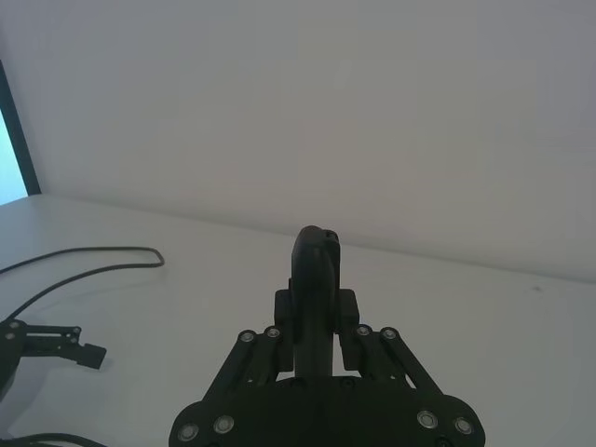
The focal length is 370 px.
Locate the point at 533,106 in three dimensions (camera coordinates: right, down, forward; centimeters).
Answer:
(29.4, -14.7, 45.6)

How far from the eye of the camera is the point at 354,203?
58.9 cm

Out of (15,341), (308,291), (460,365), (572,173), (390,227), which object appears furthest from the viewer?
(390,227)

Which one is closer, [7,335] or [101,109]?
[7,335]

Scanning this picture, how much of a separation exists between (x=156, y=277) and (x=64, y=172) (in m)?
0.459

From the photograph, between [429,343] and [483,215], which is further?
[483,215]

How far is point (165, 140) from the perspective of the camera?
653 millimetres

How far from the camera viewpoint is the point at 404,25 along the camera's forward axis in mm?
464

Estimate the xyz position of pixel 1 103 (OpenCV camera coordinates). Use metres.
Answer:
(-0.599, -0.241, 0.728)

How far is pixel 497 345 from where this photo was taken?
38.0 centimetres

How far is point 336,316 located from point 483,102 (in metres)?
0.433

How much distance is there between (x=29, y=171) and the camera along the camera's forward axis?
0.801 meters

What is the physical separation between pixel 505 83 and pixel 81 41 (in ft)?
2.189

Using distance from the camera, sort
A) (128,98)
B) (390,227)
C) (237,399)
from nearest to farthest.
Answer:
(237,399), (390,227), (128,98)

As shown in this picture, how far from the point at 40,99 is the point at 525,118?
83.6cm

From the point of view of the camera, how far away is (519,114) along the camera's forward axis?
465 millimetres

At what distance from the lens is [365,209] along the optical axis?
1.929ft

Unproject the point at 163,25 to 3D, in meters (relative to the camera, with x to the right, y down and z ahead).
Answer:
(-0.212, -0.307, 0.563)

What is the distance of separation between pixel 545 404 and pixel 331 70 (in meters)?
0.456

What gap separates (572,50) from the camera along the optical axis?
422 mm

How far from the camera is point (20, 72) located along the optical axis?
690mm

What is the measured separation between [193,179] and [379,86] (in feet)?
1.193
